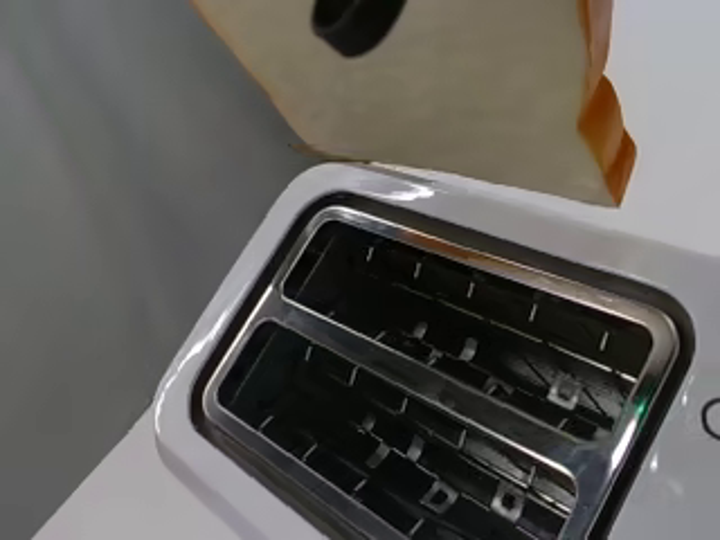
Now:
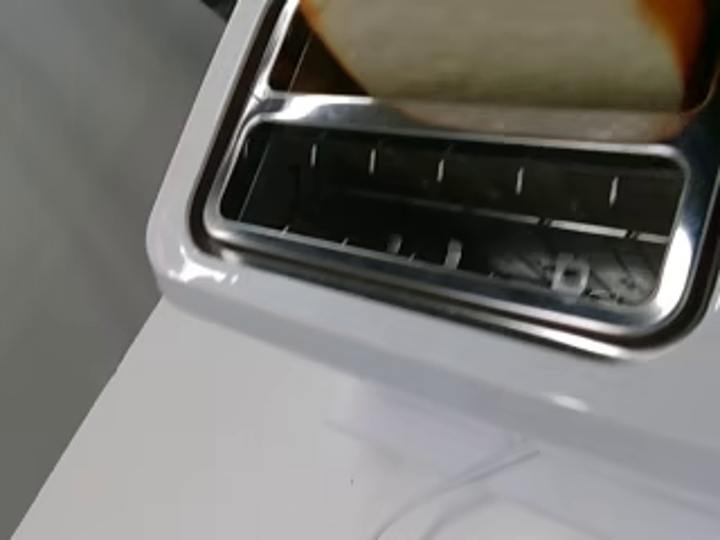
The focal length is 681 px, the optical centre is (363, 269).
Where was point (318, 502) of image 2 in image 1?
out of view
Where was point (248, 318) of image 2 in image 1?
[216, 501]
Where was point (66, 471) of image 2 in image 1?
[66, 518]
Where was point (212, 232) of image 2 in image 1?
[206, 411]
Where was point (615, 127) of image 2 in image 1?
[532, 435]
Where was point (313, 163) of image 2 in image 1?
[307, 359]
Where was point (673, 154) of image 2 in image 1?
[570, 478]
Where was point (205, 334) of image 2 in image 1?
hidden
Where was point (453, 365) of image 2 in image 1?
out of view
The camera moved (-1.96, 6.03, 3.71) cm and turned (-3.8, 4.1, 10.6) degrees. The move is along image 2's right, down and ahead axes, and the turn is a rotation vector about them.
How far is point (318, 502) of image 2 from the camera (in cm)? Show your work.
Match in image 1: out of view, so can't triangulate
Depth by eye ~ 41.3 cm
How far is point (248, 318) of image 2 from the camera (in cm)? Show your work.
Match in image 1: (216, 501)
Lens distortion: small
Corrected for the turn = (216, 501) rotated by (3.8, -4.1, -10.6) degrees = (209, 482)
Shift in y = 482 - 318 = 164 px
Pixels from centre = 482 - 269 = 213 px
Depth = (focal length * move down - pixels from centre * move ahead) / shift = (681 * 6.03 - 213 * 3.71) / 164 = (4106.43 - 790.23) / 164 = 3316.2 / 164 = 20.2 cm
